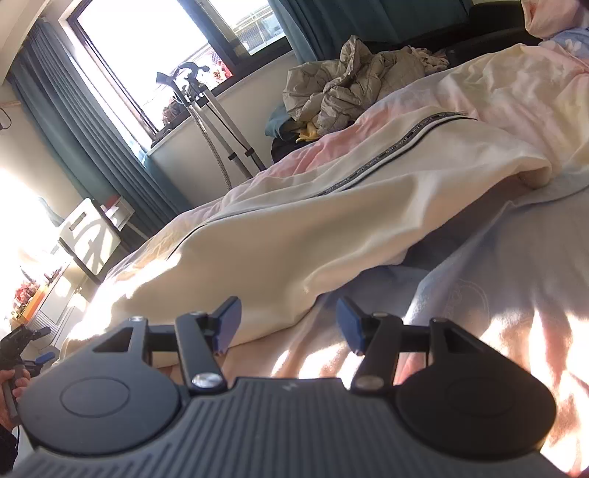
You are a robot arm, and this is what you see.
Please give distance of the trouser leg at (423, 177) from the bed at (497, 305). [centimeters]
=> 15.1
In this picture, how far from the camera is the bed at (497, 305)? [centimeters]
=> 16.9
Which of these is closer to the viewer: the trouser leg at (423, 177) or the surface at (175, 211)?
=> trouser leg at (423, 177)
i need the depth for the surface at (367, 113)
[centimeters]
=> 51.0
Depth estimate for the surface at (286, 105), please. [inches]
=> 47.9
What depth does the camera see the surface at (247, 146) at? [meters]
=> 1.285
